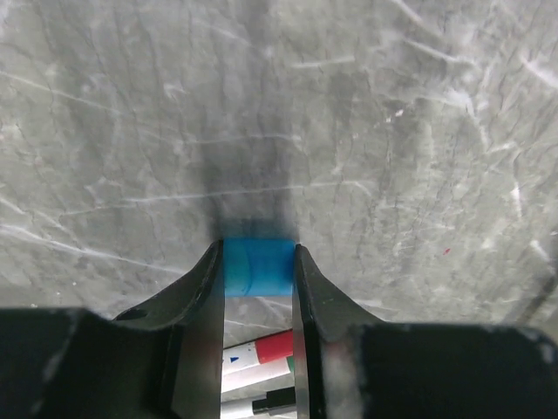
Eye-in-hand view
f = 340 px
distance camera to the red-ended pen at (261,349) - 19.3 cm
proximity winner the point at (354,257) vs the point at (452,101) - the point at (452,101)
the point at (76,261) depth estimate - 14.7 cm
depth of the blue cap at (257,268) - 14.2 cm
the point at (269,293) z-depth - 15.0 cm
camera range gap the point at (532,287) over the point at (267,273) - 5.9 cm
the point at (19,139) depth - 11.3 cm
